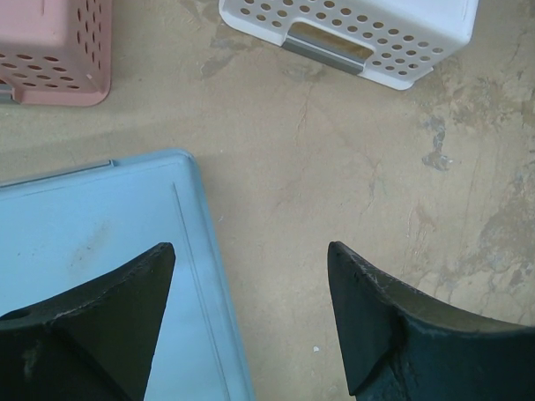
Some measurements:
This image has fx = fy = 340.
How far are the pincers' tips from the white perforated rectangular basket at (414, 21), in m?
0.23 m
